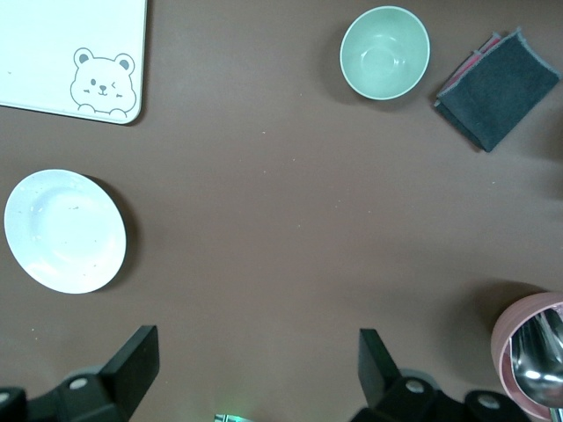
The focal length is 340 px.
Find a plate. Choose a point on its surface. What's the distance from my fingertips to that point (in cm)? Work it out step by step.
Where the fingertips would meet: pixel (261, 336), depth ≈ 16.4 cm
Plate: pixel (63, 223), depth ≈ 60.8 cm
Ahead = object depth - fingertip depth = 60.8 - 16.4 = 44.4 cm
Right of the fingertips ≈ -38.5 cm
Down from the fingertips ≈ -3.9 cm
Straight-line distance = √(ahead² + right² + down²) = √(44.4² + (-38.5)² + (-3.9)²) = 58.9 cm
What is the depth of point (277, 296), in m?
0.606
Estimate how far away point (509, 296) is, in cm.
56.3
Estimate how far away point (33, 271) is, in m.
0.612
